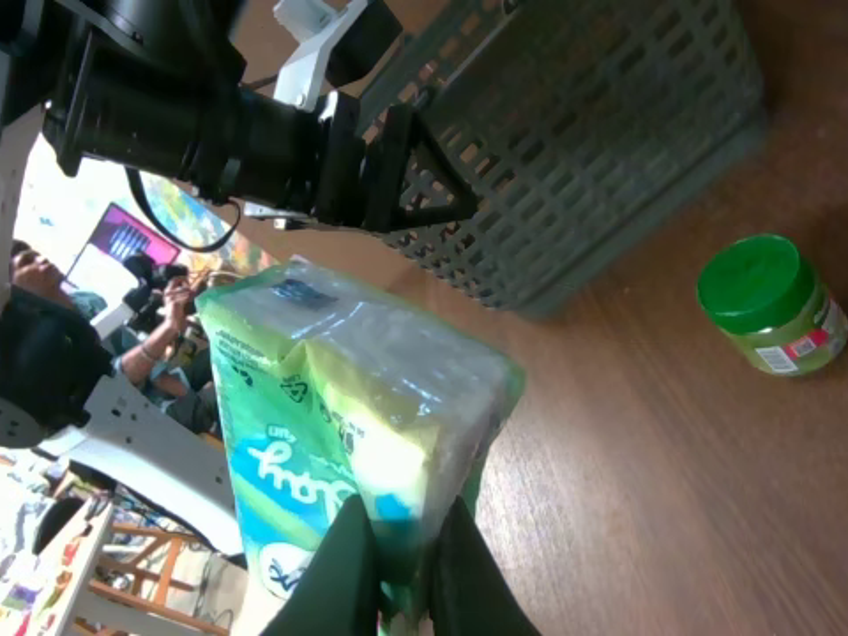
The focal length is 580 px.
the green-lidded jar length estimate: 10.0 cm.
the grey basket/the green-lidded jar farther from lens: The grey basket.
